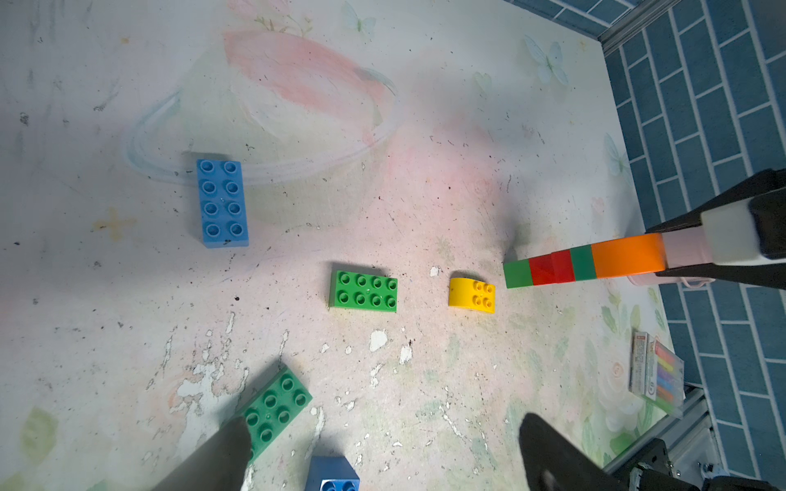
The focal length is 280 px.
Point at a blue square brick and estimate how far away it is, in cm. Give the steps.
Location: (219, 176)
Endpoints: (219, 160), (226, 246)
Size in pixels = √((226 − 219)² + (246 − 160)²) = 86 px
Physical size ≈ 6.5 cm
Distance = focal length × physical size ÷ size in pixels = 280 × 6.5 ÷ 86 = 21.2 cm
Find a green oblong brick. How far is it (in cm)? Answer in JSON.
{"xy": [517, 270], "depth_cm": 34.9}
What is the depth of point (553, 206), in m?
0.44
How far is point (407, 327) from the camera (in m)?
0.29
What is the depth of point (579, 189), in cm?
47.6
